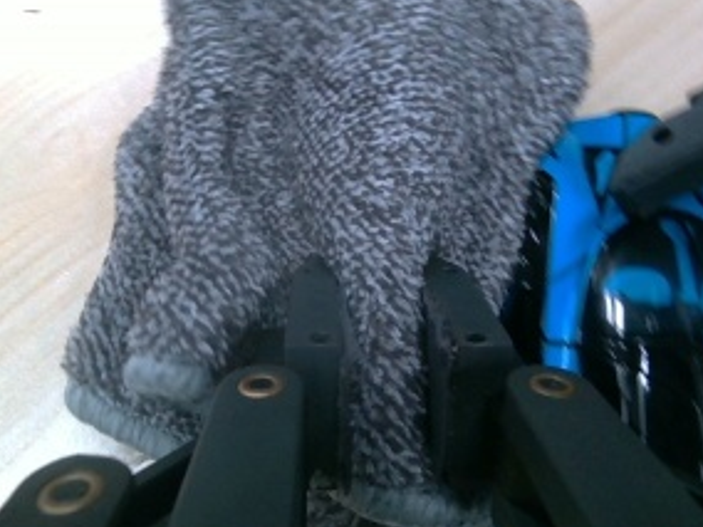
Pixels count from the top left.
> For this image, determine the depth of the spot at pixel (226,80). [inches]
3.6 inches
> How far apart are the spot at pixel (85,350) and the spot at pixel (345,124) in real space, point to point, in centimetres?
5.8 centimetres
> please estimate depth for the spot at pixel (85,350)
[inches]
3.5 inches
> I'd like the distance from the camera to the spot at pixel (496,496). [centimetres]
7.6 centimetres
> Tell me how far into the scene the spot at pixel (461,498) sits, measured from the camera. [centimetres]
7.8 centimetres
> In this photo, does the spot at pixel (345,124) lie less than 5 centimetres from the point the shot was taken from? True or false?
false
